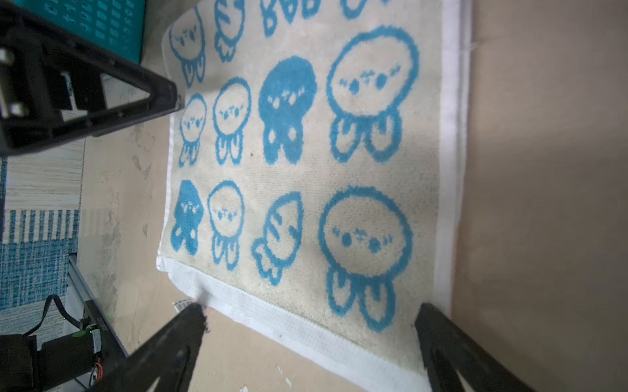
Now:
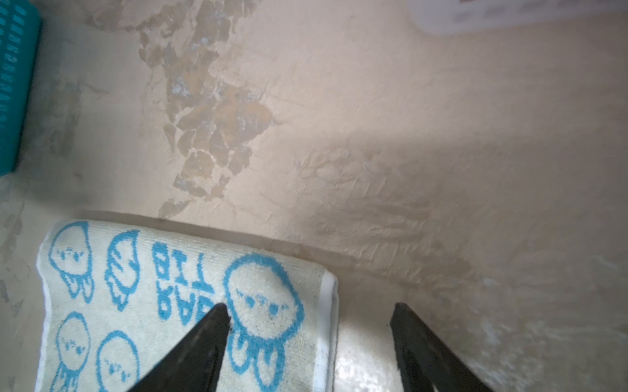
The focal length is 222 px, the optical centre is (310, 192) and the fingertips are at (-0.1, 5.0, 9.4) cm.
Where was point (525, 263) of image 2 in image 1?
out of view
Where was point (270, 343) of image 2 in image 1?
[383, 114]
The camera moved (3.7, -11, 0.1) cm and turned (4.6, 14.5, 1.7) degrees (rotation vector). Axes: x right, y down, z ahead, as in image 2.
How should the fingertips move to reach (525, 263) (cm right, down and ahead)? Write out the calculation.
Same point in image 1: out of view, so can't triangulate
Depth ≈ 9.1 cm
Right of the camera ≈ 8.9 cm
Down from the camera ≈ 2.7 cm
Offset = (right, down, depth) - fingertips = (8.9, 2.7, 9.1) - (-0.1, 5.0, 9.4) = (9.0, -2.3, -0.3) cm
Between the fingers? no
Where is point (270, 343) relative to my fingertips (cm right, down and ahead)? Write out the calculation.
Same point in image 1: (383, 114)
Lens distortion: small
With the camera's turn undone = (383, 114) rotated by (-4.6, -14.5, -1.7) degrees = (321, 136)
Shift in y = 136 - 343 = -207 px
Pixels from centre = 136 - 192 = -56 px
Depth = (focal length · move down - pixels from centre · move ahead) / shift = (222 · (-11) - (-56) · 0.1) / (-207) = (-2442 - (-5.6)) / (-207) = -2436.4 / (-207) = 11.8 cm
Right of the camera ≈ -2.1 cm
Down from the camera ≈ 7.6 cm
Offset = (right, down, depth) - fingertips = (-2.1, 7.6, 11.8) - (-0.1, 5.0, 9.4) = (-2.0, 2.6, 2.4) cm
Between the fingers? no
